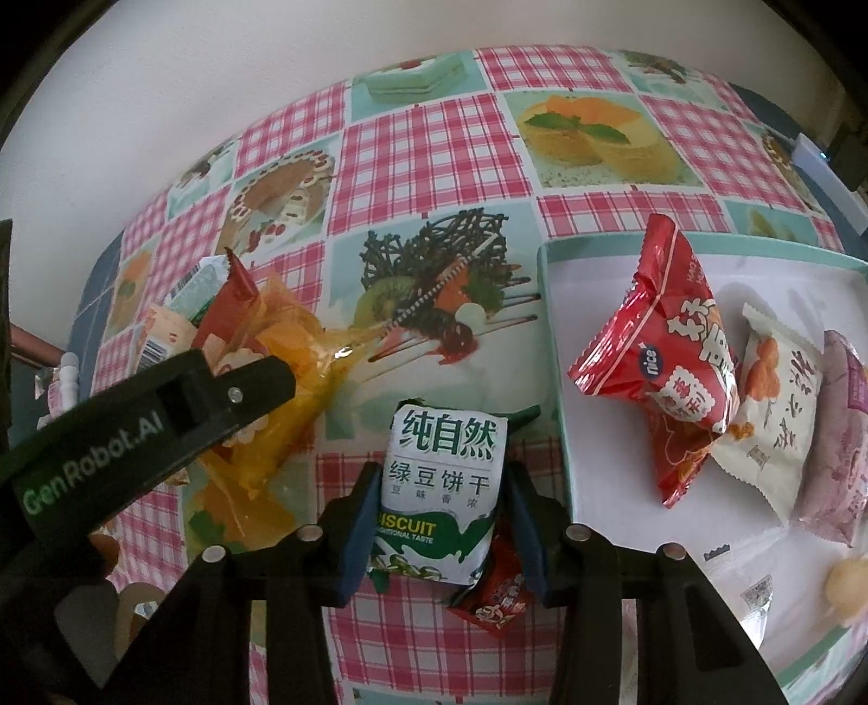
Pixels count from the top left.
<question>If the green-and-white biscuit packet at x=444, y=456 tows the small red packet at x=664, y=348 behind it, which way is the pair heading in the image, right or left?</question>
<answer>left</answer>
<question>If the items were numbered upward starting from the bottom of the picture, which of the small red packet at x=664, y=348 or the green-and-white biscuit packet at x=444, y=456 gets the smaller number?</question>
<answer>the green-and-white biscuit packet</answer>
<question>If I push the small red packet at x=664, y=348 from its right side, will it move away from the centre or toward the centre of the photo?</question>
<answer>toward the centre</answer>
